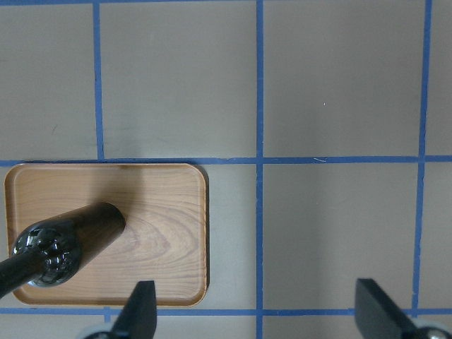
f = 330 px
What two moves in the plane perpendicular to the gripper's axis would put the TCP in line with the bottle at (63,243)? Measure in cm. 19.0 to the left and 4.2 down
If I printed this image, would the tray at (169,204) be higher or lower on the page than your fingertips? higher
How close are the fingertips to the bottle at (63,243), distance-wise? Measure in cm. 26.9
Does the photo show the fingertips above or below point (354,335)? above
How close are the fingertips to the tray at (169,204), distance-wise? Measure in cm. 36.2
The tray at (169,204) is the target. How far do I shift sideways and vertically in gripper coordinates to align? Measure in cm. 10.5 to the left and 3.4 down
